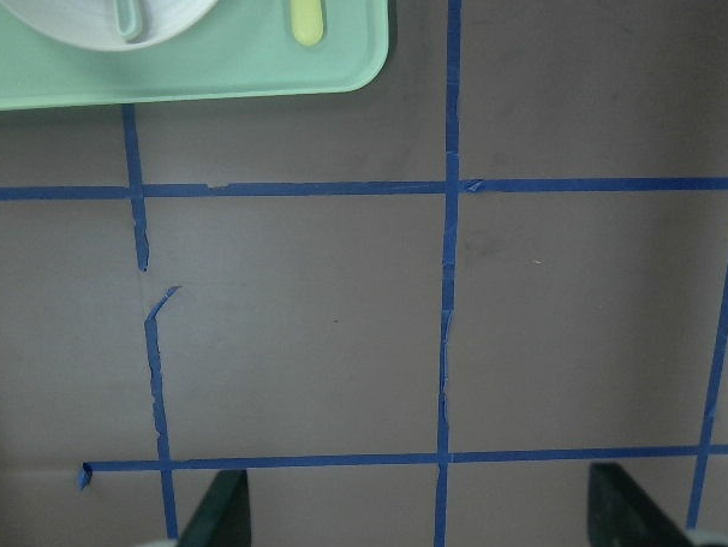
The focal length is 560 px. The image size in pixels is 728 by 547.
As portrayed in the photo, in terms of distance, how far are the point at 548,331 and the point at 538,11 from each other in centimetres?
24.8

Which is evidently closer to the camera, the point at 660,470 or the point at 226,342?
the point at 226,342

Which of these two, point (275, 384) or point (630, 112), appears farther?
point (275, 384)

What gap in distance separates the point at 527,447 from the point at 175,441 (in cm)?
30.8

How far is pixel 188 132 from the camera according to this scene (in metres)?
0.42

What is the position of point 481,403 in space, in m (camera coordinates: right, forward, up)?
(0.101, 0.480, -0.112)

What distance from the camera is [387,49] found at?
395 mm

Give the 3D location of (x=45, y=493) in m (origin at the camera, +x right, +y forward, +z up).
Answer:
(-0.281, 0.491, -0.194)

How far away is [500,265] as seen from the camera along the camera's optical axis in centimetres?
45.0

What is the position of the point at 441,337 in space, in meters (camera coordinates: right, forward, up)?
(0.065, 0.464, -0.053)

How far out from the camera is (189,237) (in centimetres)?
43.9

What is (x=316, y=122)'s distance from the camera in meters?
0.42

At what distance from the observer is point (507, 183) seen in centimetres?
43.4

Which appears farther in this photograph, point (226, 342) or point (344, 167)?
point (226, 342)

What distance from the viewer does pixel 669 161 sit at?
43.3 cm

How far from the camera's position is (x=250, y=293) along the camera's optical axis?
451mm

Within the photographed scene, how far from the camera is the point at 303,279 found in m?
0.45

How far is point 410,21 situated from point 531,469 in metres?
0.39

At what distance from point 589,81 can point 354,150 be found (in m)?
0.18

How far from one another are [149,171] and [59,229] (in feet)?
0.28

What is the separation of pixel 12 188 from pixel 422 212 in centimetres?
31.3
